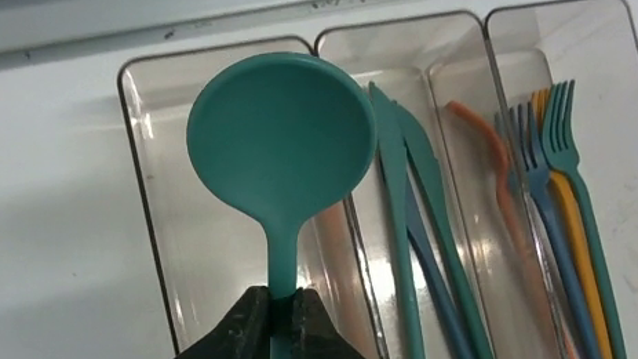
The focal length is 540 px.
Is the teal handle near 583,199 beyond where the jaws end up after a 0.05 m advance along their pointing direction? Yes or no? Yes
For the teal handle near 583,199, what's the left/right correction for the gripper? Right by 0.159 m
Please say distance from gripper finger tip until the teal spoon near 280,126. About 0.051 m
